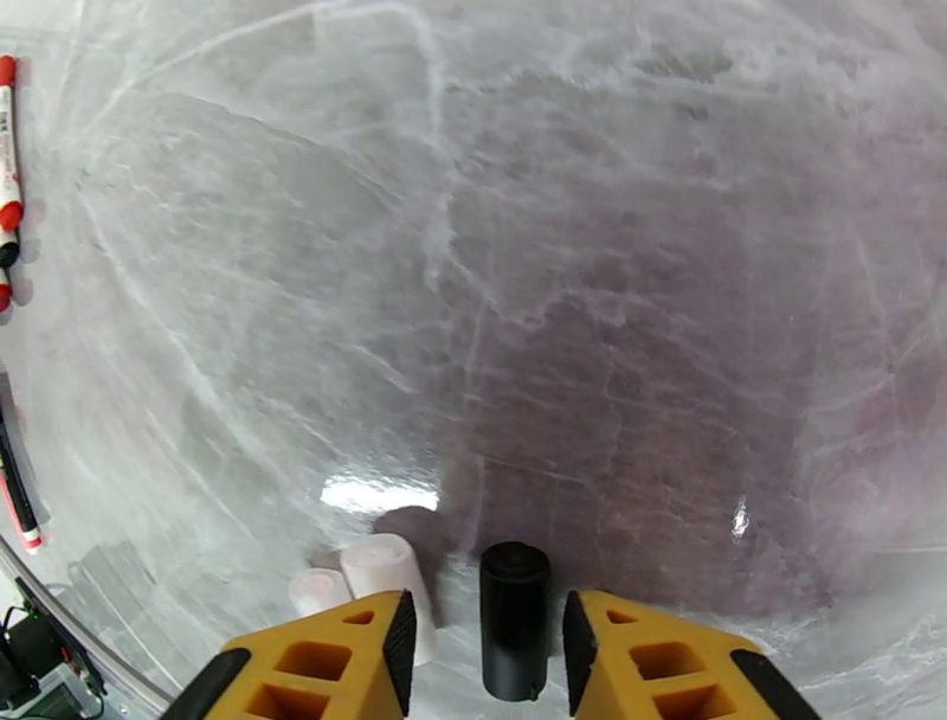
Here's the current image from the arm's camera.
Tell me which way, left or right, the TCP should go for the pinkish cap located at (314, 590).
left
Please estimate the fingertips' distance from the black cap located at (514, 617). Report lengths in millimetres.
3 mm
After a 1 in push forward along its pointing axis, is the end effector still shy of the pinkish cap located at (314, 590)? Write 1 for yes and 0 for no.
0
